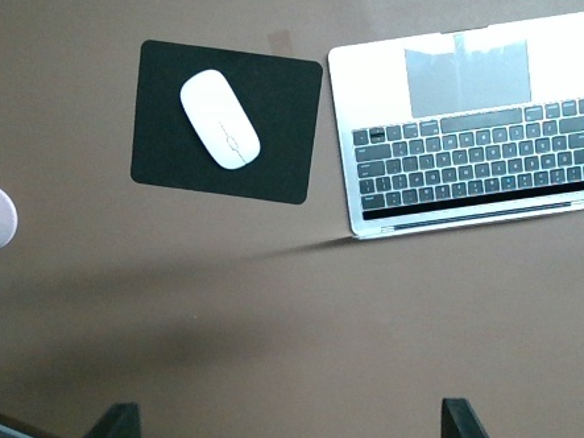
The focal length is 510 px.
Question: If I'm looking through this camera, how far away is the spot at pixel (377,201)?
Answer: 58.0 centimetres, roughly.

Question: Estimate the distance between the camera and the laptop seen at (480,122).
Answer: The depth is 55.7 centimetres.

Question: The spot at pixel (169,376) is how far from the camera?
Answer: About 63.7 centimetres.

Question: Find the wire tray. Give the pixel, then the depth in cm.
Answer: The camera can't see the wire tray from here.

